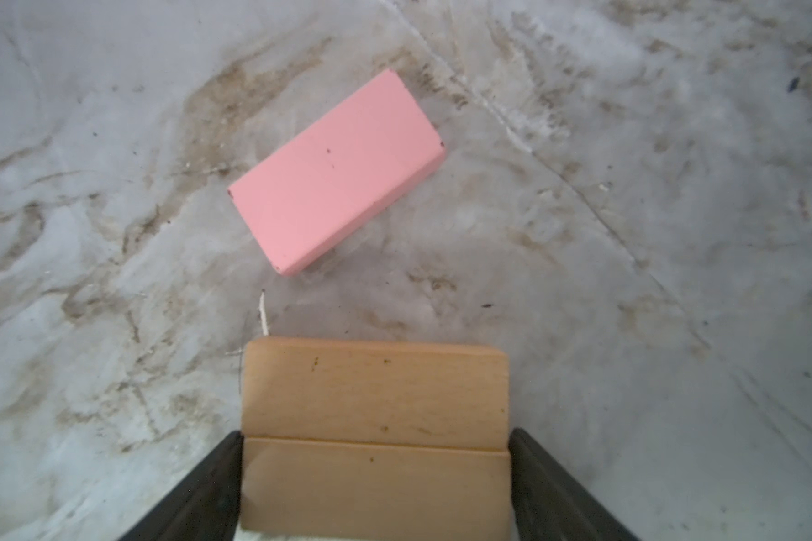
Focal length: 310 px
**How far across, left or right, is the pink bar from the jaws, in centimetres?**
left 1.0 centimeters

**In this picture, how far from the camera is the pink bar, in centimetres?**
9.0 centimeters

